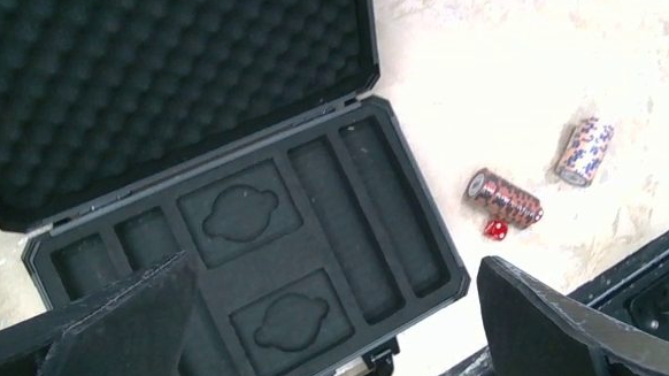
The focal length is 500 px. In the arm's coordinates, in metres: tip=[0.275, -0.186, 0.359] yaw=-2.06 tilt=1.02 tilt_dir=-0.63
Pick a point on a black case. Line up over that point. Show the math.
Black case: pixel (123, 58)
Spot straight below the gripper: (275, 262)
Error right in the image ≈ -0.120 m
Error up in the image ≈ 0.147 m
Image right, in the arm's axes = (cos(yaw), sin(yaw)) = (cos(-2.06), sin(-2.06)) = (-0.470, -0.883)
Image up, in the arm's axes = (-sin(yaw), cos(yaw)) = (0.883, -0.470)
Move = error right × image right + error up × image up = -0.120 × (-0.470, -0.883) + 0.147 × (0.883, -0.470) = (0.186, 0.037) m
New position = tip + move = (0.275, -0.186) + (0.186, 0.037) = (0.461, -0.149) m
Distance to move = √(0.186² + 0.037²) = 0.190 m
Lined up already (within 0.02 m)? 0.190 ≥ 0.02, so no
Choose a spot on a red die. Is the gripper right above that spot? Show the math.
Red die: pixel (496, 230)
Spot straight below the gripper: (275, 262)
Error right in the image ≈ 0.233 m
Error up in the image ≈ 0.035 m
Image right, in the arm's axes = (cos(yaw), sin(yaw)) = (cos(-2.06), sin(-2.06)) = (-0.470, -0.883)
Image up, in the arm's axes = (-sin(yaw), cos(yaw)) = (0.883, -0.470)
Move = error right × image right + error up × image up = 0.233 × (-0.470, -0.883) + 0.035 × (0.883, -0.470) = (-0.079, -0.222) m
New position = tip + move = (0.275, -0.186) + (-0.079, -0.222) = (0.196, -0.408) m
Distance to move = √((-0.079)² + (-0.222)²) = 0.236 m
Lined up (within 0.02 m)? 0.236 ≥ 0.02, so no
